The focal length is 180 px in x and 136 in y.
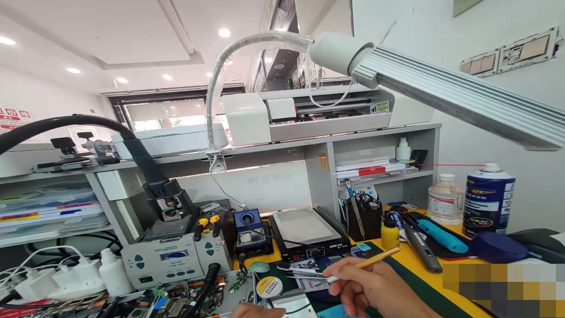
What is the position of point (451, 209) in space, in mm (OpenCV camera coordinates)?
(433, 174, 480)

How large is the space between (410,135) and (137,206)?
81.9 centimetres

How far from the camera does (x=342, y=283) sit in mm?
246

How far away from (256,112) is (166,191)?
11.66 inches

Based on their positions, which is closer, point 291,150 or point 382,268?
point 382,268

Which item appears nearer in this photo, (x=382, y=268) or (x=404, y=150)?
(x=382, y=268)

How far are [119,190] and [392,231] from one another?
616 mm

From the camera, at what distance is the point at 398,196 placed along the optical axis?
0.669 m

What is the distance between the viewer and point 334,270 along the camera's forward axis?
23.9 cm

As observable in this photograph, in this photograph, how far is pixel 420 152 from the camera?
56.4cm

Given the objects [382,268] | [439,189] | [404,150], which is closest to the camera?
[382,268]

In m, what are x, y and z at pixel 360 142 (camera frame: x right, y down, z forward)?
(0.237, -0.064, 0.575)

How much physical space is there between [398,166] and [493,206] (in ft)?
0.655

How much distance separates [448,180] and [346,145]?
0.276 metres

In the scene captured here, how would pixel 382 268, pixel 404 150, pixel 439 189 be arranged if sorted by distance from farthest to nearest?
pixel 404 150 → pixel 439 189 → pixel 382 268

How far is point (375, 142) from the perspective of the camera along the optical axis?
1.901 ft

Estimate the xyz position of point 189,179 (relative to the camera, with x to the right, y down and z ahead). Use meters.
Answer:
(-0.316, 0.094, 0.589)

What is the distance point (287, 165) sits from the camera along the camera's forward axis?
0.630 metres

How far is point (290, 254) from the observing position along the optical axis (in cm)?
38.0

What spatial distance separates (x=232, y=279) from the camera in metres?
0.350

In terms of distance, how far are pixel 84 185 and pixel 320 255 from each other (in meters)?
0.581

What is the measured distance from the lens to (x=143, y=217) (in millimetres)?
426
